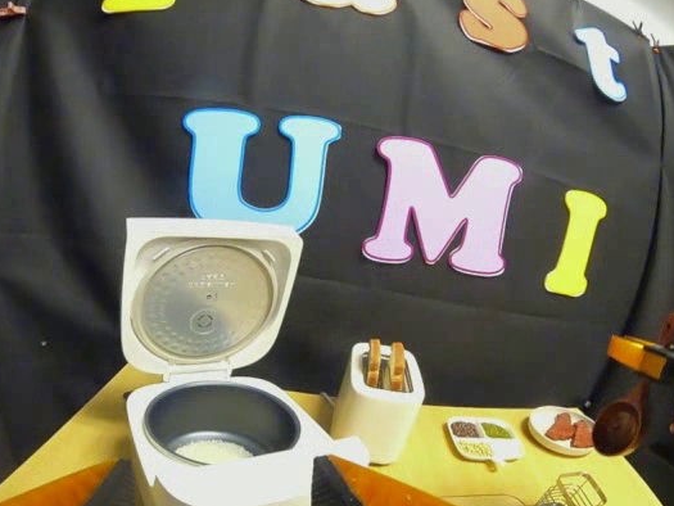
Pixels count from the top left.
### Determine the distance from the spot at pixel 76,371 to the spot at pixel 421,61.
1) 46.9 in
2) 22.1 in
1) 46.9 in

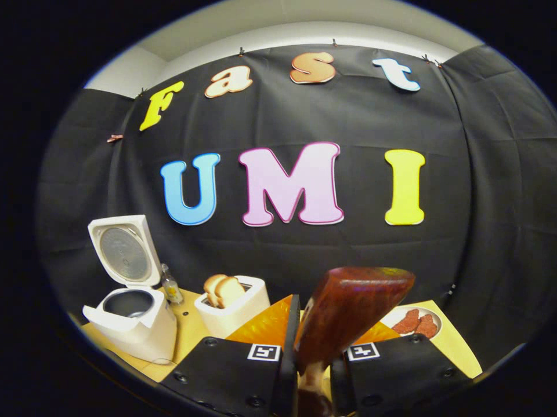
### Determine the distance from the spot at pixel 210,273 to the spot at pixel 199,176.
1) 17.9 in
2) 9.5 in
1) 17.9 in

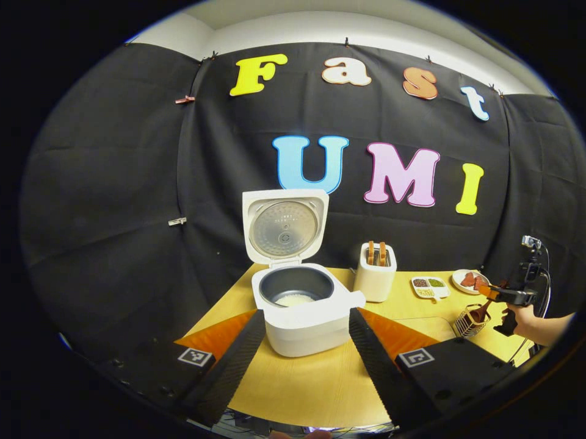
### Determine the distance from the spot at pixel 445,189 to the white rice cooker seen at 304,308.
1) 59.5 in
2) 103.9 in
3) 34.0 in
3) 34.0 in

